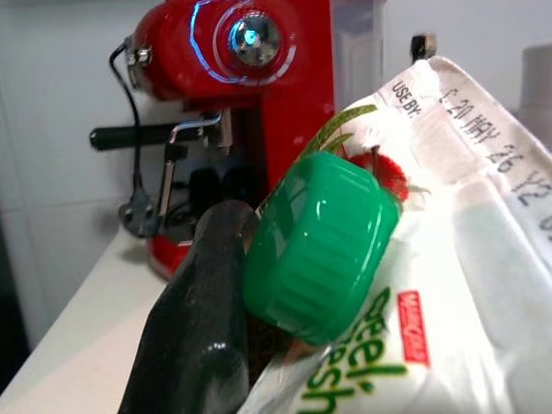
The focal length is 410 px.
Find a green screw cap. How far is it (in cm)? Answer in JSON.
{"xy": [319, 244], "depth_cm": 6.0}
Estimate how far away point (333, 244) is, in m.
0.060
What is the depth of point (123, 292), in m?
0.401
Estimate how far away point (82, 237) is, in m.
0.599
